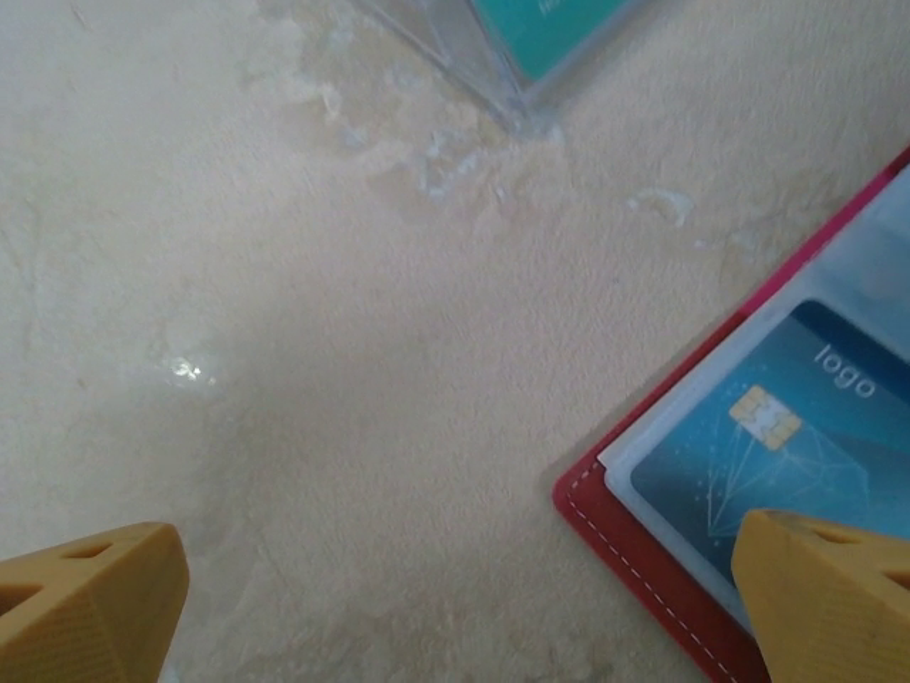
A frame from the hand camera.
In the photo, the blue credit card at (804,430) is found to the right of the gripper.
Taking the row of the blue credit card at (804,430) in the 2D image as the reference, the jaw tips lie below it.
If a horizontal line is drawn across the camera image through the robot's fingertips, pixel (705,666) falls below it.
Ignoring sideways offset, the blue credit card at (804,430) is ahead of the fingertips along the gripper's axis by 0.018 metres.
